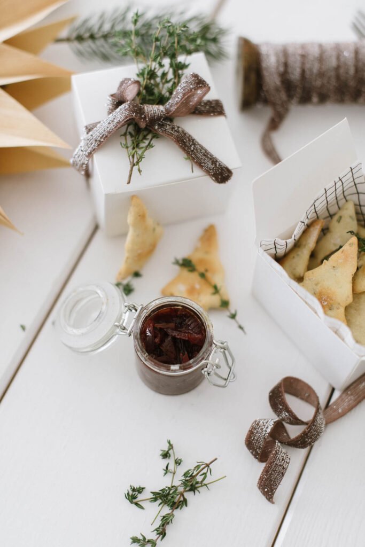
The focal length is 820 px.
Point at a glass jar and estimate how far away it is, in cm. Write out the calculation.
Pixel: (130, 319)
Edge pixels: (61, 304), (233, 373)
Span in the image = sqrt((233 - 61)**2 + (373 - 304)**2) = 185 px
Physical span ~ 12.8 cm
Depth = focal length * physical span / span in the image = 820 * 12.8 / 185 = 56.7 cm
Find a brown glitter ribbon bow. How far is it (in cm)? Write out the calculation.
Pixel: (157, 123)
Edge pixels: (85, 127), (224, 114)
Span in the image = sqrt((224 - 85)**2 + (127 - 114)**2) = 140 px
Physical span ~ 9.7 cm
Depth = focal length * physical span / span in the image = 820 * 9.7 / 140 = 56.8 cm
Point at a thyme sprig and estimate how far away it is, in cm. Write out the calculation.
Pixel: (153, 78)
Edge pixels: (129, 183), (166, 19)
Span in the image = sqrt((166 - 129)**2 + (183 - 19)**2) = 168 px
Physical span ~ 12.0 cm
Depth = focal length * physical span / span in the image = 820 * 12.0 / 168 = 58.6 cm
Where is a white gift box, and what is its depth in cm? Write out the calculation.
Pixel: (157, 163)
Edge pixels: (72, 89), (220, 212)
Span in the image = sqrt((220 - 72)**2 + (212 - 89)**2) = 192 px
Physical span ~ 13.8 cm
Depth = focal length * physical span / span in the image = 820 * 13.8 / 192 = 58.9 cm
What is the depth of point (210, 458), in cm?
57.6
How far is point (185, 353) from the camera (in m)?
0.55
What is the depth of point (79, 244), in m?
0.63
